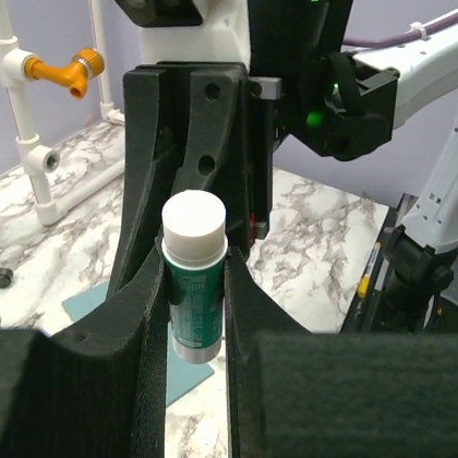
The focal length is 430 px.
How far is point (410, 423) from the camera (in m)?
0.030
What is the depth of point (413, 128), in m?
0.812
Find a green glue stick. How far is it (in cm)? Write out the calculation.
Position in the image: (194, 215)
Edge pixels: (170, 277), (223, 277)
Apparent size = 223 - 170 = 53 px
Physical size ≈ 1.4 cm
Distance from the camera = focal length · physical size / apparent size = 430 · 1.4 / 53 = 11.4 cm
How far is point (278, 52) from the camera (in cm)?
25.7
